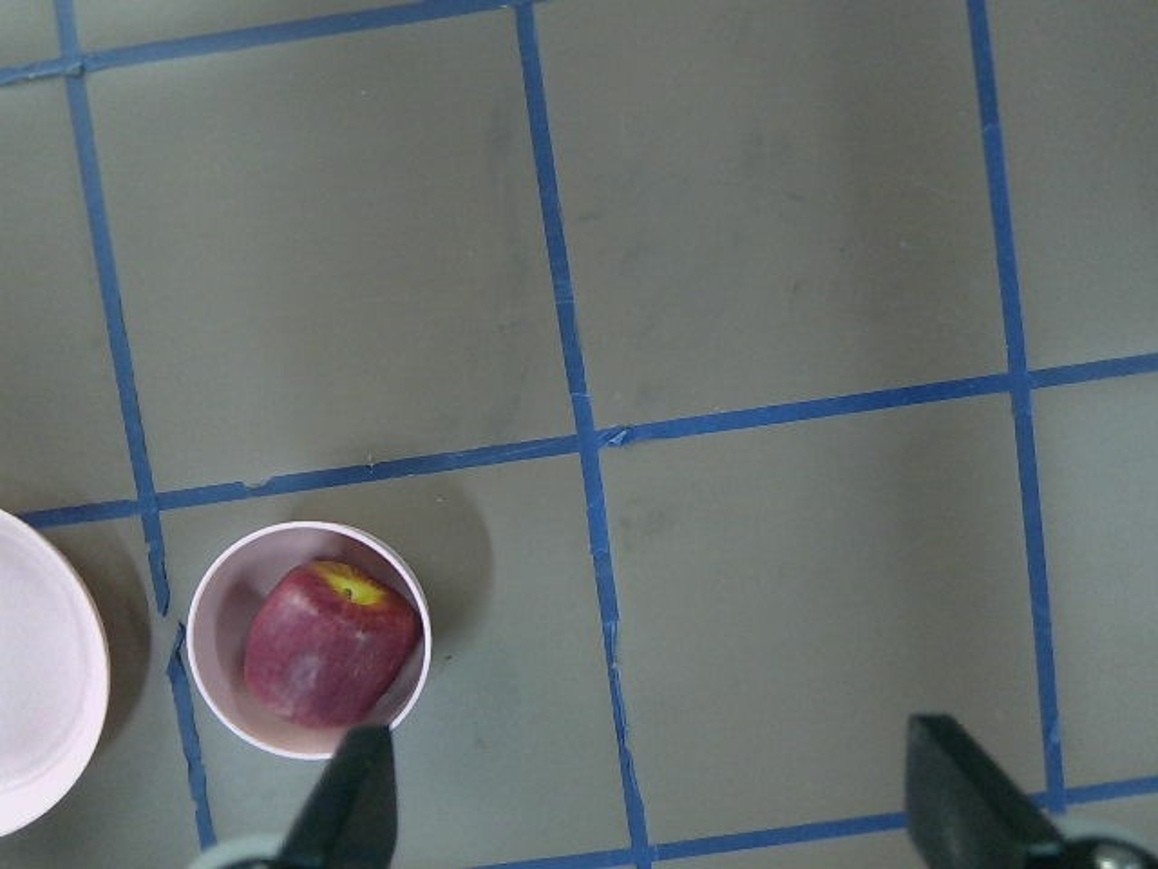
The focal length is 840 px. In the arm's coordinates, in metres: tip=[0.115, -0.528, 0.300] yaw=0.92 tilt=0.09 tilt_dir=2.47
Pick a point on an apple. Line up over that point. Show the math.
Apple: at (332, 638)
Going straight down, the gripper lands at: (609, 534)
Gap right in the picture ≈ -0.135 m
Gap up in the picture ≈ -0.039 m
Picture right, in the arm's axes = (cos(yaw), sin(yaw)) = (cos(0.92), sin(0.92)) = (0.606, 0.796)
Picture up, in the arm's axes = (-sin(yaw), cos(yaw)) = (-0.796, 0.606)
Move = gap right · picture right + gap up · picture up = -0.135 · (0.606, 0.796) + (-0.039) · (-0.796, 0.606) = (-0.051, -0.131) m
Goal = tip + move = (0.115, -0.528) + (-0.051, -0.131) = (0.064, -0.659) m
Length of the move = √((-0.051)² + (-0.131)²) = 0.141 m
Lined up to begin with (within 0.02 m)? 0.141 ≥ 0.02, so no
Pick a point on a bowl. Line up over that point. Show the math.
Bowl: at (239, 580)
Going straight down, the gripper lands at: (609, 534)
Gap right in the picture ≈ -0.190 m
Gap up in the picture ≈ -0.015 m
Picture right, in the arm's axes = (cos(yaw), sin(yaw)) = (cos(0.92), sin(0.92)) = (0.606, 0.796)
Picture up, in the arm's axes = (-sin(yaw), cos(yaw)) = (-0.796, 0.606)
Move = gap right · picture right + gap up · picture up = -0.190 · (0.606, 0.796) + (-0.015) · (-0.796, 0.606) = (-0.103, -0.160) m
Goal = tip + move = (0.115, -0.528) + (-0.103, -0.160) = (0.012, -0.688) m
Length of the move = √((-0.103)² + (-0.160)²) = 0.190 m
Lined up to begin with (within 0.02 m)? 0.190 ≥ 0.02, so no
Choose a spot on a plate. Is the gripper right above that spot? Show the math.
Plate: at (55, 650)
Going straight down, the gripper lands at: (609, 534)
Gap right in the picture ≈ -0.306 m
Gap up in the picture ≈ -0.057 m
Picture right, in the arm's axes = (cos(yaw), sin(yaw)) = (cos(0.92), sin(0.92)) = (0.606, 0.796)
Picture up, in the arm's axes = (-sin(yaw), cos(yaw)) = (-0.796, 0.606)
Move = gap right · picture right + gap up · picture up = -0.306 · (0.606, 0.796) + (-0.057) · (-0.796, 0.606) = (-0.140, -0.278) m
Goal = tip + move = (0.115, -0.528) + (-0.140, -0.278) = (-0.025, -0.806) m
Length of the move = √((-0.140)² + (-0.278)²) = 0.311 m
Lined up (within 0.02 m)? 0.311 ≥ 0.02, so no
